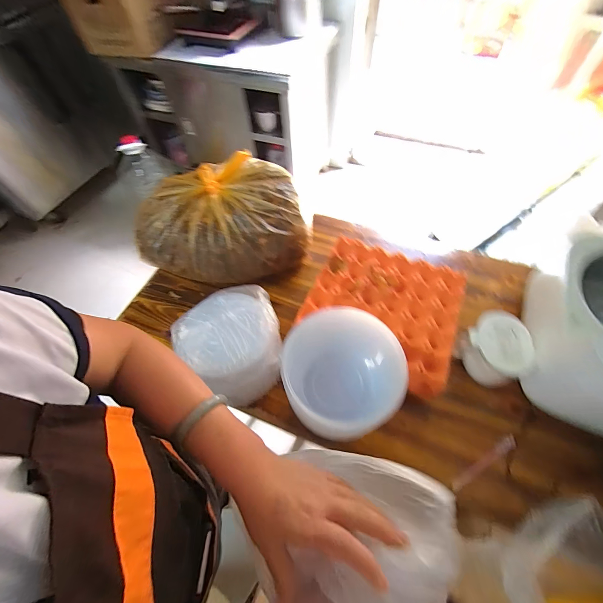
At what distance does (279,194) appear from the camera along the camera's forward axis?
643 mm

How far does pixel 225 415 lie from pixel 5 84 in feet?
8.390

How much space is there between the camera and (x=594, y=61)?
4.205 ft

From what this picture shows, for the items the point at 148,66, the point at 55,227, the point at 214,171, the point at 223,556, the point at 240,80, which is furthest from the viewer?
the point at 55,227

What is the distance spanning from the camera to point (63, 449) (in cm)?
19.7

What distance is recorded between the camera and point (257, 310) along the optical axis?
1.761 ft

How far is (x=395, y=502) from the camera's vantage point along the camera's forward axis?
0.986 feet

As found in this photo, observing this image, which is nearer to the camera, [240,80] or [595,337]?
[595,337]

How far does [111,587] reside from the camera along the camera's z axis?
0.183 meters

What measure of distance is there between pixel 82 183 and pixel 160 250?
2037 millimetres

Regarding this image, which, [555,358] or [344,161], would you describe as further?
[344,161]

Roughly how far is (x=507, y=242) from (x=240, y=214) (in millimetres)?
977

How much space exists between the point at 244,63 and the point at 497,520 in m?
1.876

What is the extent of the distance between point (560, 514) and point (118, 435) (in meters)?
0.579

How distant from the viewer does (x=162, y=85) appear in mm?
1469

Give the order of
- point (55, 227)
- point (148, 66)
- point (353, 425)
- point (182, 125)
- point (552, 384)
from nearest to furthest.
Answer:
1. point (353, 425)
2. point (552, 384)
3. point (148, 66)
4. point (182, 125)
5. point (55, 227)

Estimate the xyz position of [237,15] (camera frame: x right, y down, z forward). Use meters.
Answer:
(-0.275, -1.231, 1.241)

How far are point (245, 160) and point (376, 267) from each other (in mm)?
400

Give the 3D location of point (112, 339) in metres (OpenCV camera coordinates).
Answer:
(-0.200, 0.040, 0.306)

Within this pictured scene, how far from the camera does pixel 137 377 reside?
1.019ft

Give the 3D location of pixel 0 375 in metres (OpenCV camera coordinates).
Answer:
(-0.191, 0.047, 0.184)

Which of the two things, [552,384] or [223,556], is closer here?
[552,384]

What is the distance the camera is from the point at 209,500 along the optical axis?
0.405 m
